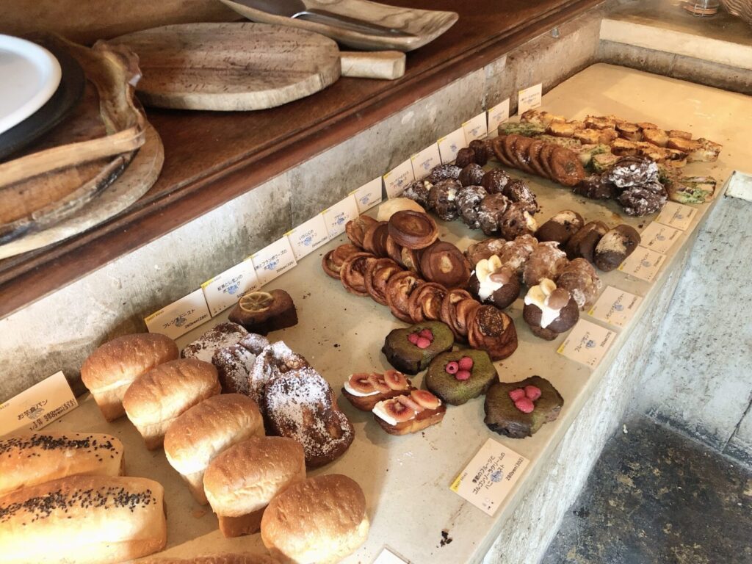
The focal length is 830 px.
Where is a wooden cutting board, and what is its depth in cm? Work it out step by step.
Pixel: (242, 64)
Endpoints: (109, 42), (402, 64)
Size in the image = √((402 − 109)² + (64 − 42)²) = 294 px
Real size ≈ 39.5 cm
Depth = focal length × real size / size in the image = 830 × 39.5 / 294 = 111.5 cm
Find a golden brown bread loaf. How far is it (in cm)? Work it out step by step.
Pixel: (210, 435)
Endpoints: (175, 468), (250, 398)
Size in the image = √((250 − 175)² + (468 − 398)²) = 103 px
Real size ≈ 11.0 cm
Depth = focal length × real size / size in the image = 830 × 11.0 / 103 = 88.6 cm
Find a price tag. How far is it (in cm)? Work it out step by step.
Pixel: (490, 476)
Endpoints: (468, 500), (512, 450)
Size in the image = √((512 − 468)² + (500 − 450)²) = 67 px
Real size ≈ 7.7 cm
Depth = focal length × real size / size in the image = 830 × 7.7 / 67 = 95.4 cm
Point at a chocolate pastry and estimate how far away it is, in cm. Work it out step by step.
Pixel: (308, 416)
Endpoints: (278, 377), (339, 457)
Size in the image = √((339 − 278)² + (457 − 377)²) = 101 px
Real size ≈ 11.7 cm
Depth = focal length × real size / size in the image = 830 × 11.7 / 101 = 96.1 cm
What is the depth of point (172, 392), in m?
0.916
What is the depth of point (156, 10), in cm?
124.0
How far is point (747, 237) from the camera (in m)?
1.463
